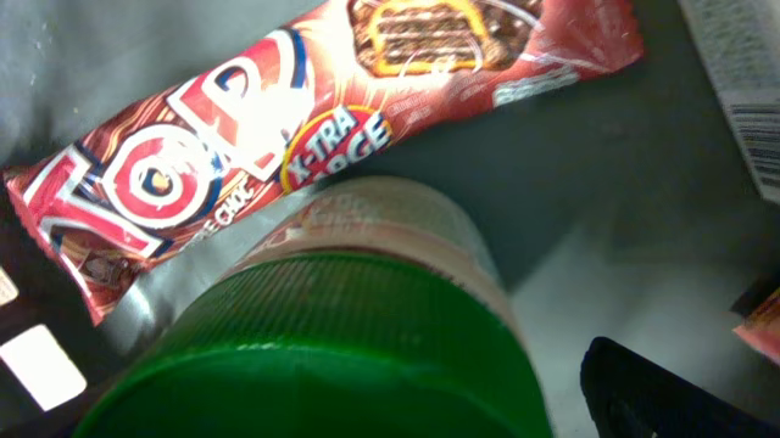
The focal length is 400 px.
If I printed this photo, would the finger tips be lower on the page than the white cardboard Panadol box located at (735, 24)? Yes.
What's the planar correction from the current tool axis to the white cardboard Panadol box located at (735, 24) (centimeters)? The in-plane displacement from the gripper axis to the white cardboard Panadol box located at (735, 24) amounts to 8.4 centimeters to the right and 7.3 centimeters up.
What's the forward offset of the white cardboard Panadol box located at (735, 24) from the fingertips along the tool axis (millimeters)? For the fingertips to be even with the white cardboard Panadol box located at (735, 24), the arm must advance 36 millimeters.
